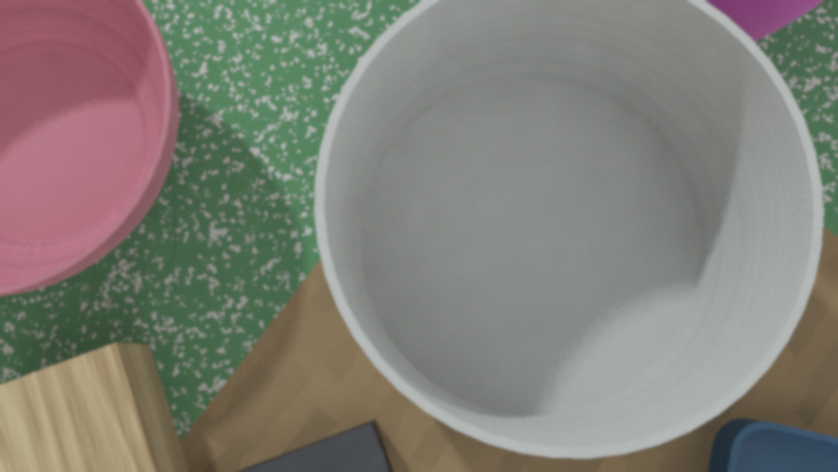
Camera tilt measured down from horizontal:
81°
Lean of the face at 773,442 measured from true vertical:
90°
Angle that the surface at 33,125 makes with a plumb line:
90°
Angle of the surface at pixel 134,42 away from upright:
34°
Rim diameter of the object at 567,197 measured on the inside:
0.141 metres
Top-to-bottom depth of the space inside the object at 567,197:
0.091 metres
